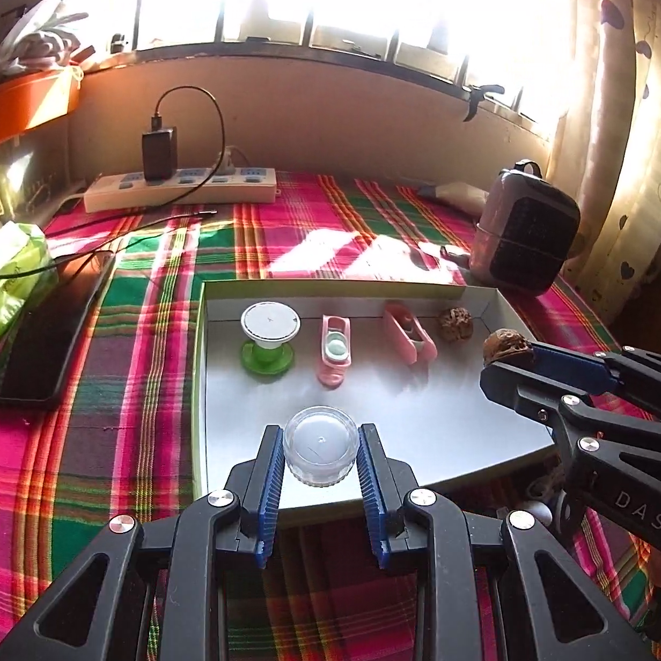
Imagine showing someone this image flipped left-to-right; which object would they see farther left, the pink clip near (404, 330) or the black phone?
The pink clip

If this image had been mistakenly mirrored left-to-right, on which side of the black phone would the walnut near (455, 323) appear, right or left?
Left

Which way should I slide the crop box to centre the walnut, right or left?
Right

